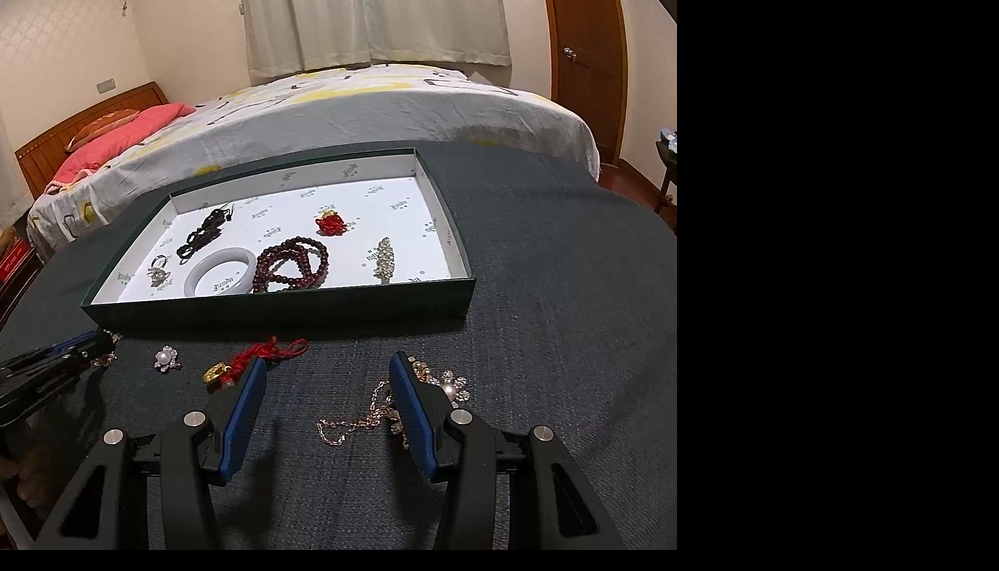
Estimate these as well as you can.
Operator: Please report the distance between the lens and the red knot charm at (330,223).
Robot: 251mm
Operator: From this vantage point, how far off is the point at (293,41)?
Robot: 1381mm
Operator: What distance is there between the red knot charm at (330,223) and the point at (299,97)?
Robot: 490mm
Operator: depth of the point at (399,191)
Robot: 294mm
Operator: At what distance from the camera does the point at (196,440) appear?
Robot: 65mm
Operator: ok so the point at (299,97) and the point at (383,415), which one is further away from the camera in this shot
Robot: the point at (299,97)
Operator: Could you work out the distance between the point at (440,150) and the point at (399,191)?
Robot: 181mm
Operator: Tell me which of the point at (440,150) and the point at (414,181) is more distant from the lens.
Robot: the point at (440,150)
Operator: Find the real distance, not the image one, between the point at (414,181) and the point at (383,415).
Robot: 252mm
